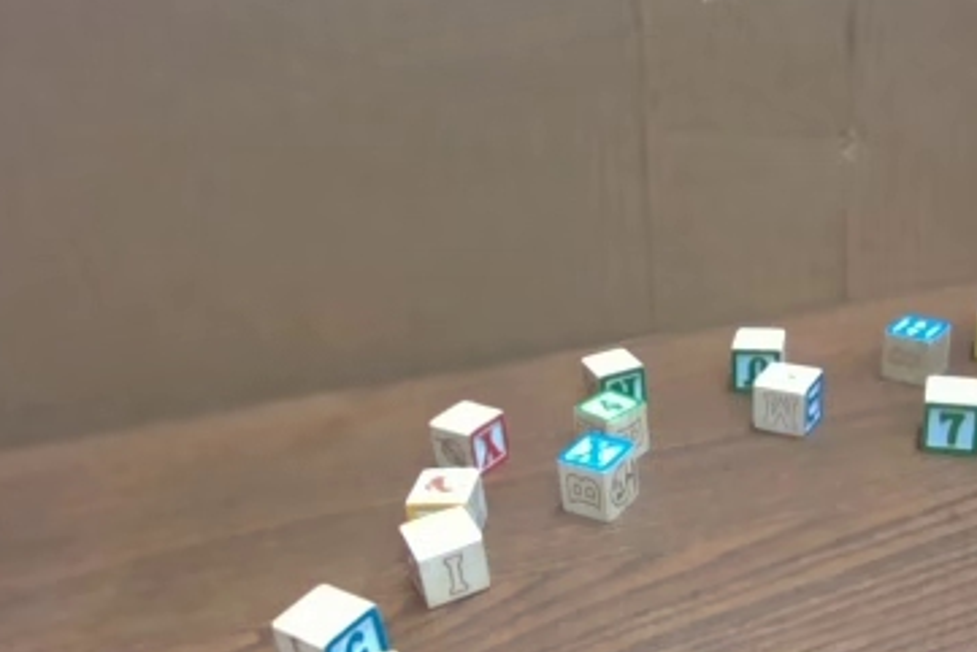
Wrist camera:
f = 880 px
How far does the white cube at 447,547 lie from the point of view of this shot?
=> Roughly 384 mm.
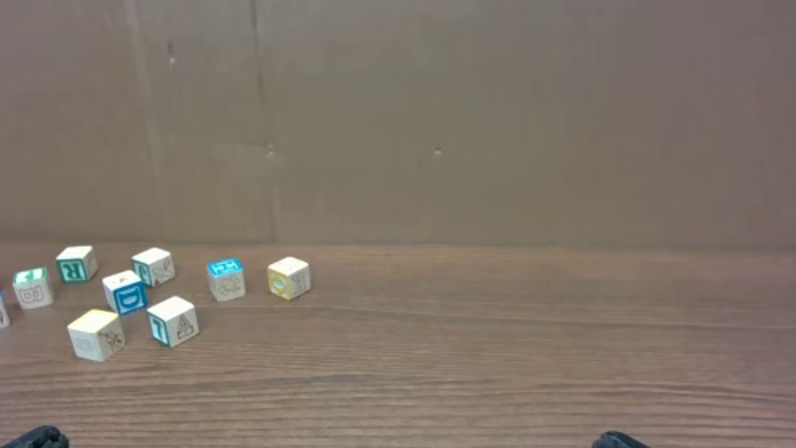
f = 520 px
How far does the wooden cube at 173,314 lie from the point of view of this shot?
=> Roughly 451 mm.
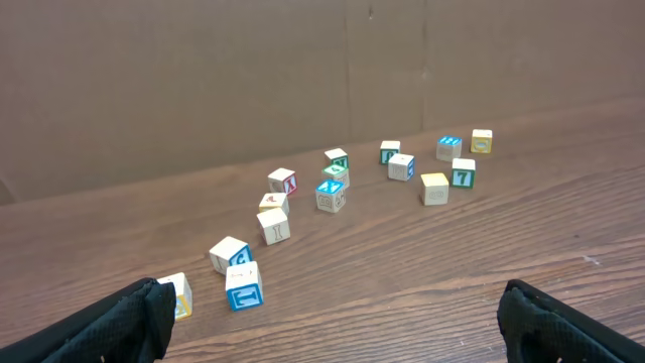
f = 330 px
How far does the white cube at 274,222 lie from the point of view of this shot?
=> Roughly 384 mm.
